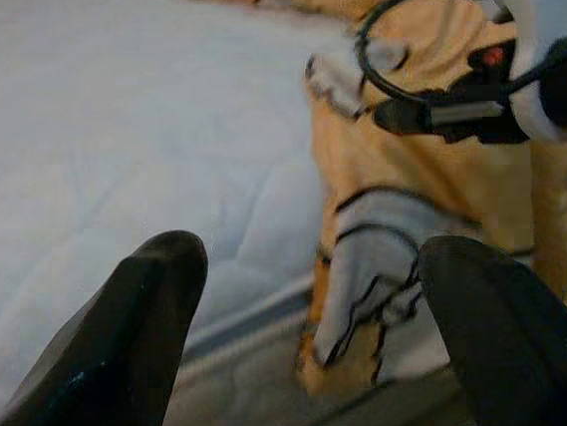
camera-to-point at (315, 379) distance (centimeters) = 34
distance camera to the point at (53, 196) (centimeters) = 33
distance from the point at (229, 283) to the point at (105, 55) (centimeters) = 40
the point at (4, 128) z distance from camera (centimeters) = 42
distance from the point at (4, 128) to the point at (532, 274) (centimeters) = 50
